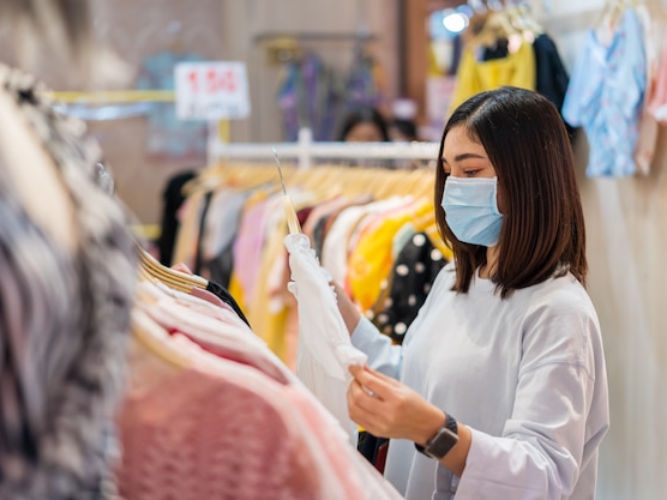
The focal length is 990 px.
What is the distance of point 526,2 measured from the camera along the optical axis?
3.79m

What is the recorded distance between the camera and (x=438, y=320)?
1.86 meters

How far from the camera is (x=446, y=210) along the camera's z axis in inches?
70.9

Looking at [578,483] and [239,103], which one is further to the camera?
[239,103]

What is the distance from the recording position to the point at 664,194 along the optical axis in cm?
286

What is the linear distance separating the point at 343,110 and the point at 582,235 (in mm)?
5596

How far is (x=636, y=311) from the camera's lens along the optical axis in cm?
300

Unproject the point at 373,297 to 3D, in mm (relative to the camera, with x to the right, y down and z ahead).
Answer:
(112, 134, 2771)

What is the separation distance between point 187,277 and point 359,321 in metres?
0.46

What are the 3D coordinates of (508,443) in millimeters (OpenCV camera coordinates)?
(262, 290, 1496)

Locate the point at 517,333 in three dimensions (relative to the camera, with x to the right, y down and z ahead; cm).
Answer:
(31, 14, 166)

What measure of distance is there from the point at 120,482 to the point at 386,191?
230cm

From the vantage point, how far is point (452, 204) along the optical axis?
177 centimetres

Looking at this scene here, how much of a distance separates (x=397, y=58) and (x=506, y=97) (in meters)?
5.92

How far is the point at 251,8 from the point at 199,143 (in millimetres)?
1057

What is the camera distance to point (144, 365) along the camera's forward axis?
101cm

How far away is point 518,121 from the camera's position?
1.68 meters

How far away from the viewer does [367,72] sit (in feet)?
23.8

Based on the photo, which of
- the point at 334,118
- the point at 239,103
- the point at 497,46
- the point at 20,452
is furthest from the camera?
the point at 334,118

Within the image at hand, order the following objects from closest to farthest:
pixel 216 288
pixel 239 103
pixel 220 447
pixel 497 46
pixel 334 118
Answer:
pixel 220 447 < pixel 216 288 < pixel 497 46 < pixel 239 103 < pixel 334 118

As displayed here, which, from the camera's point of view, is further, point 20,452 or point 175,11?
point 175,11

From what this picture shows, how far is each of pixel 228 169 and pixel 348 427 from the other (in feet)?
12.2

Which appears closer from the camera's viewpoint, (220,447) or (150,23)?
(220,447)
